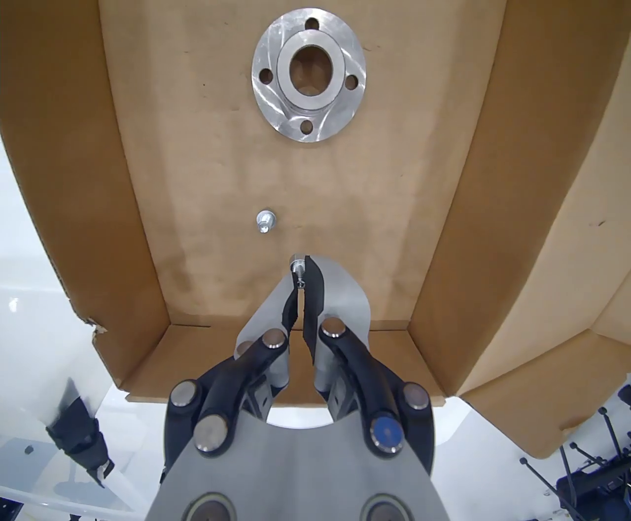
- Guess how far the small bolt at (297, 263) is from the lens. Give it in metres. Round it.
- Close to 0.13 metres.
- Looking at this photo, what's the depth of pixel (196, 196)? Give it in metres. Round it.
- It's about 0.15 metres away.
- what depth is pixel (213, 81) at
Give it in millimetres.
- About 120 millimetres from the camera.
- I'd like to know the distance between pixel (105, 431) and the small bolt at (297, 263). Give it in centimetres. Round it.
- Roughly 37 centimetres in a straight line.
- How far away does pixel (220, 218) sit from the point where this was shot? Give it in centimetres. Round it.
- About 16 centimetres.
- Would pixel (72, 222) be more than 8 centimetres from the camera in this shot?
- yes
